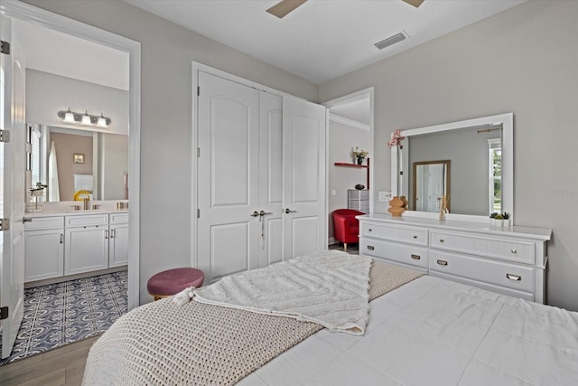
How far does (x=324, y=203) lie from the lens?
3.83 m

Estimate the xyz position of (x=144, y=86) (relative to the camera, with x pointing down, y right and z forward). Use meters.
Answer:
(-0.94, -1.27, 2.31)

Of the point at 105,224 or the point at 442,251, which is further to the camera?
the point at 105,224

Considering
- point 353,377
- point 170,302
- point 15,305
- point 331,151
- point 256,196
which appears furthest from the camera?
point 331,151

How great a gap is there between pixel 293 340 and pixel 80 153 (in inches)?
171

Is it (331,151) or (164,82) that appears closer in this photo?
(164,82)

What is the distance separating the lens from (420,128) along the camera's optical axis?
9.27ft

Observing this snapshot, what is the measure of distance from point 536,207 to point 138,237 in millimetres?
3340

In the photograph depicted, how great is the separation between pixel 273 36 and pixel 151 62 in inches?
47.8

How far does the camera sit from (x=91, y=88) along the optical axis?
3.84 meters

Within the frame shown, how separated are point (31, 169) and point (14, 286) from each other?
2.11 meters

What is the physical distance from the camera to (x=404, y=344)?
89cm

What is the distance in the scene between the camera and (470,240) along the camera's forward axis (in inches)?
82.7

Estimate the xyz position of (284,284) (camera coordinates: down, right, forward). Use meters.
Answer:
(0.48, -0.02, 1.39)

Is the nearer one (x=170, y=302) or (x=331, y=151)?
(x=170, y=302)

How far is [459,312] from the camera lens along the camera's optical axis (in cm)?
112

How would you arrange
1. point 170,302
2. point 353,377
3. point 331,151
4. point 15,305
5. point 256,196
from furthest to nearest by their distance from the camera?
1. point 331,151
2. point 256,196
3. point 15,305
4. point 170,302
5. point 353,377

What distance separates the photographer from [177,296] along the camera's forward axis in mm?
1230

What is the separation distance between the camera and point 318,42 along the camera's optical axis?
2795 millimetres

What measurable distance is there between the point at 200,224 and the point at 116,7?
1983 mm

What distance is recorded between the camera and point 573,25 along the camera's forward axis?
201cm

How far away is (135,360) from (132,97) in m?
2.15

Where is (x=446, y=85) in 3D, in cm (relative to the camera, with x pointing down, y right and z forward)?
(-109, 159, 266)
